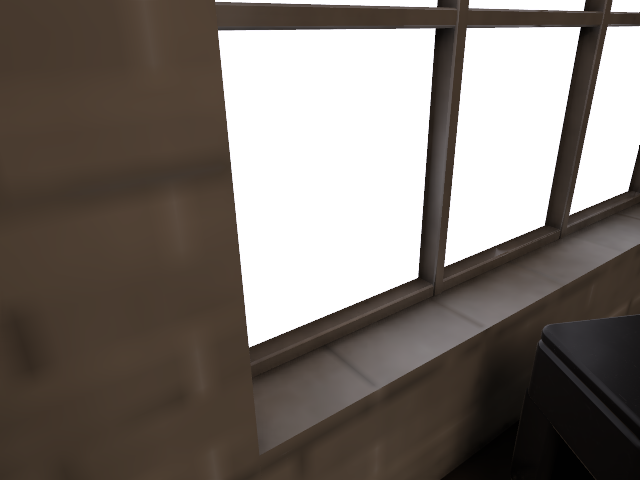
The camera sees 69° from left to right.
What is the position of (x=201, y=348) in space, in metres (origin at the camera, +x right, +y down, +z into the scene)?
(-0.104, 0.095, 0.408)

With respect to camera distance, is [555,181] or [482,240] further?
[555,181]

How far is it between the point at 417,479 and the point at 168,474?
0.436 meters

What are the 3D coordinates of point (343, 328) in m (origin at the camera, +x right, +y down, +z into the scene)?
(0.034, 0.128, 0.678)

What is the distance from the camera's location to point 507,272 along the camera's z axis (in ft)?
2.829

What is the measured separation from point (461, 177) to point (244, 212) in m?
0.408

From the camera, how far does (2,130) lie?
277 millimetres

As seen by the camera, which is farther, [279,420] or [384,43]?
[384,43]

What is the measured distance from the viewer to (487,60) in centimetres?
73.8

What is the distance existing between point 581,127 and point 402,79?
465 mm

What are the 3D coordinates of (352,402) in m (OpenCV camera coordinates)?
(0.039, 0.196, 0.563)

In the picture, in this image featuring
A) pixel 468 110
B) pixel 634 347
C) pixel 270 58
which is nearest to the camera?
pixel 270 58

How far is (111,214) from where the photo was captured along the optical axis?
0.328m

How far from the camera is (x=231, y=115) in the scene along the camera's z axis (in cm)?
51.6

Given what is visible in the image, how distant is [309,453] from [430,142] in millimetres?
464

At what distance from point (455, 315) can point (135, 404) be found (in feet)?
1.653

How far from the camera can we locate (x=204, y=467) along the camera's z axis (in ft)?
1.488

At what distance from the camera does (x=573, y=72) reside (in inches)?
34.88

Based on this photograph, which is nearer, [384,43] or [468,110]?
[384,43]

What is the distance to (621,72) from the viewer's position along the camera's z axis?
1005 millimetres

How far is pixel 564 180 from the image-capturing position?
0.951 meters

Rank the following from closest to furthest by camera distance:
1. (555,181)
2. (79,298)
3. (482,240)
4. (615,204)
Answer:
(79,298) < (482,240) < (555,181) < (615,204)

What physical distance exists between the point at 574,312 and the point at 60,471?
0.853 metres
